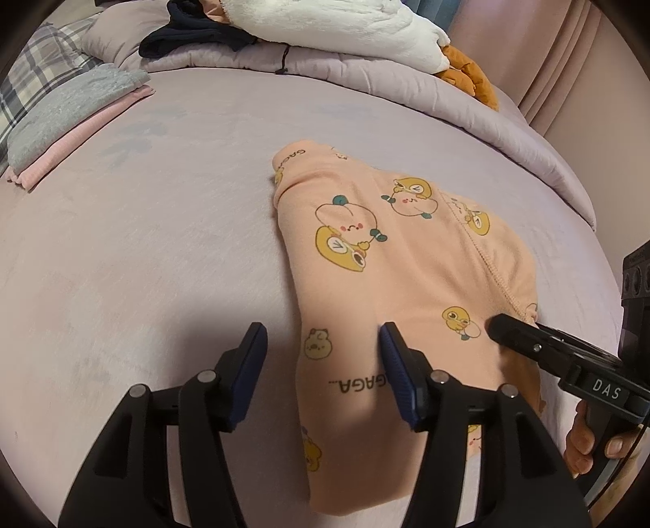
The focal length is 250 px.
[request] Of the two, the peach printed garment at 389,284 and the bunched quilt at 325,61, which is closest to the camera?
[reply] The peach printed garment.
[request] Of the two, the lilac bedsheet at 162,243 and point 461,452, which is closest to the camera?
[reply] Point 461,452.
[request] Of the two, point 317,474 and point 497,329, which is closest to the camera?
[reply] Point 317,474.
